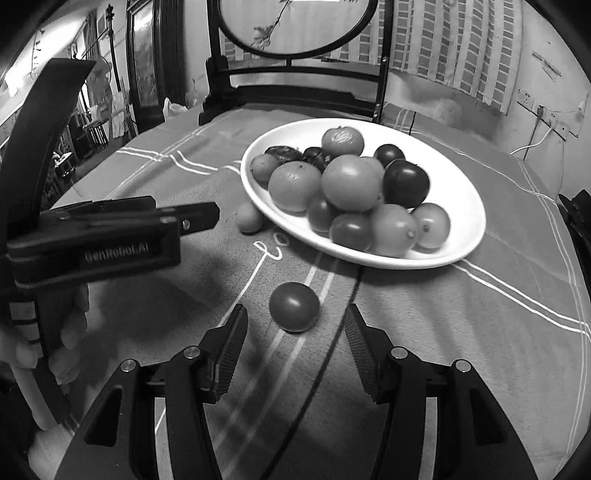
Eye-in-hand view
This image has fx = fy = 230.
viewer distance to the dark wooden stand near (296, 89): 13.6 inches.
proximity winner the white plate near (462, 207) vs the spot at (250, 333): The spot at (250, 333).
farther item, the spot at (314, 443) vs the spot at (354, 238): The spot at (354, 238).
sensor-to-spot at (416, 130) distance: 14.3 inches.
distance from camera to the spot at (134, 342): 4.9 inches.
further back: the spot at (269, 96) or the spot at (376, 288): The spot at (269, 96).
